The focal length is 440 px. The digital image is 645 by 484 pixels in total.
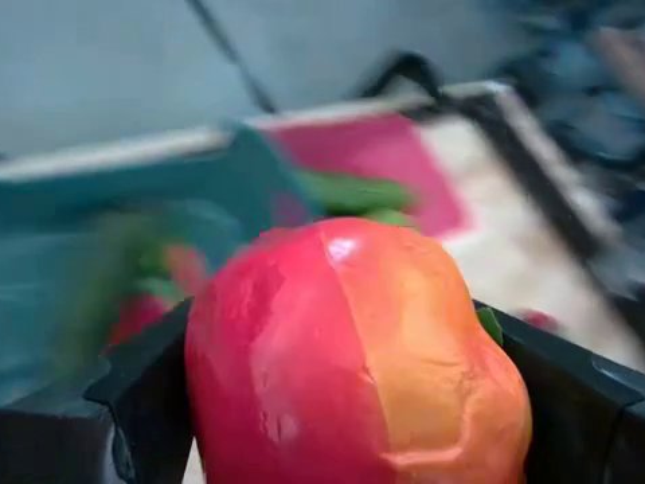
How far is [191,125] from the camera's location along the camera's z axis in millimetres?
1416

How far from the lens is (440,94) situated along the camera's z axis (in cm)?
55.5

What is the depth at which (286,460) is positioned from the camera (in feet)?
0.208

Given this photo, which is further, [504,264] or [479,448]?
[504,264]

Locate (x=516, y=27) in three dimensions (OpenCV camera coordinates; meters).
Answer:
(1.368, -1.515, 3.158)

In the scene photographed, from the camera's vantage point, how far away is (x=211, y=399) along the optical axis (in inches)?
2.76

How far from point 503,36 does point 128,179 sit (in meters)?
3.749

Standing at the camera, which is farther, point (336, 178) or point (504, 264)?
point (504, 264)

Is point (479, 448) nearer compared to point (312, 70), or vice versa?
point (479, 448)

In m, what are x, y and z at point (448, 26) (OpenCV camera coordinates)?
(0.841, -1.451, 2.984)

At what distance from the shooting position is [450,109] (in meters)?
0.616

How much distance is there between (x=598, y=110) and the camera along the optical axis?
2.258 m

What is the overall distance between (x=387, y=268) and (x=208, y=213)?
0.864 ft

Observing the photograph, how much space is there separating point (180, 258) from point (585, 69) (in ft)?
8.614

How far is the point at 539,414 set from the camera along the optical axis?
3.02 inches

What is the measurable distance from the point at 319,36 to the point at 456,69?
106.0 cm

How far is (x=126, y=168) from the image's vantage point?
25.5cm
